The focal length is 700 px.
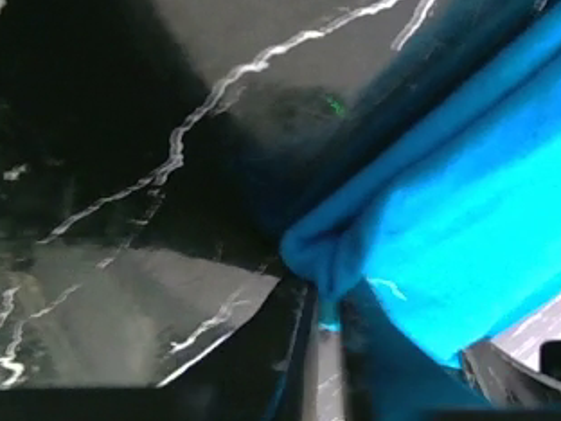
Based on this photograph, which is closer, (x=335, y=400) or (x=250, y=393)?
(x=250, y=393)

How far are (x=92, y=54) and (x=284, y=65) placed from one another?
0.028m

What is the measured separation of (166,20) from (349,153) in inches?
2.16

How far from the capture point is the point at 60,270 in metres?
0.100

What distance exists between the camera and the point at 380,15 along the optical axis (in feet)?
0.320

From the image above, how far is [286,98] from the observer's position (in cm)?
10.0

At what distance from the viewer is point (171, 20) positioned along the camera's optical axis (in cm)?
7.6

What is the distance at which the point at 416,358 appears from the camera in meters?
0.093

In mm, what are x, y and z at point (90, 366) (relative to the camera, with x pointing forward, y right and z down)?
(128, -34, 28)

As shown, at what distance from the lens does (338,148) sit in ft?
0.395

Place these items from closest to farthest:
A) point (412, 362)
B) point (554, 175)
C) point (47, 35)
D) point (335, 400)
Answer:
1. point (47, 35)
2. point (412, 362)
3. point (554, 175)
4. point (335, 400)

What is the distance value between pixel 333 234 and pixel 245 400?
0.056m

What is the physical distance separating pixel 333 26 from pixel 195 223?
1.51 inches

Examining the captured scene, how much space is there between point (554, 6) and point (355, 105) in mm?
46

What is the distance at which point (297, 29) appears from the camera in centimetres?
9.0

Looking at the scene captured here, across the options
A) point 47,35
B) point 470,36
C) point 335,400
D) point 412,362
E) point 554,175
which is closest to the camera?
point 47,35

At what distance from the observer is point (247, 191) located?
113 mm

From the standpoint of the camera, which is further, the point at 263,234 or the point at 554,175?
the point at 554,175

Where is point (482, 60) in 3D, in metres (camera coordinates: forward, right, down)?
(0.127, 0.038, -0.028)

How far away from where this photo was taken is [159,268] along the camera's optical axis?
0.381 ft

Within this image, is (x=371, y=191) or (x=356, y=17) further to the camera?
(x=371, y=191)

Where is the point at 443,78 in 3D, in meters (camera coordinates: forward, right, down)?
(0.123, 0.029, -0.024)

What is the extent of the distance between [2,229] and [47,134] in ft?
0.050
